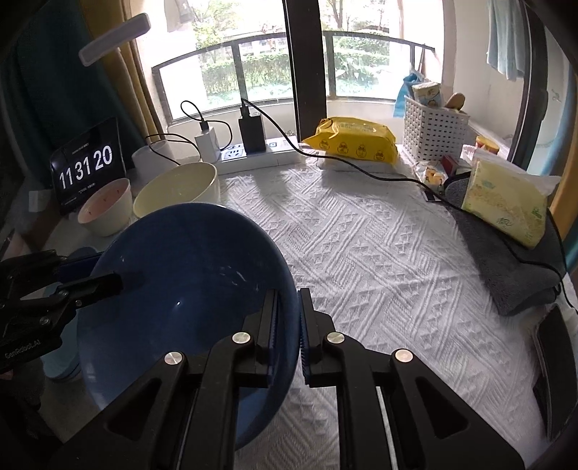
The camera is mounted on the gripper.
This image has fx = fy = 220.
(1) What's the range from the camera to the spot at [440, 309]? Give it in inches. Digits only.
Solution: 6.4
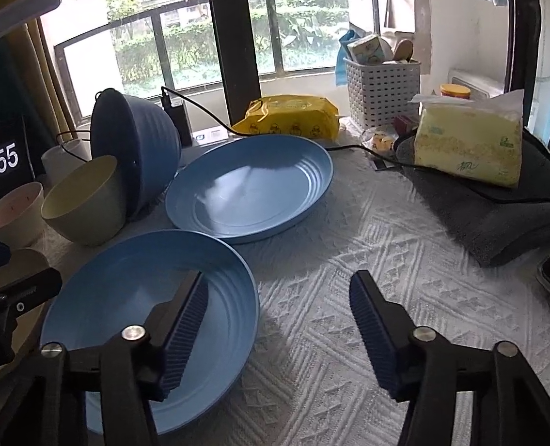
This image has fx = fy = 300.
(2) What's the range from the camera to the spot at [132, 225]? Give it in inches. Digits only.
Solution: 13.1
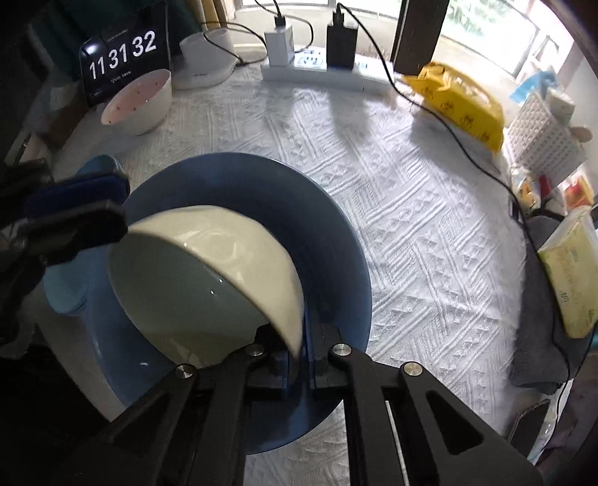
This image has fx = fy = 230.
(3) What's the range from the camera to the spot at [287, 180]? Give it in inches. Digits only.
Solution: 4.6
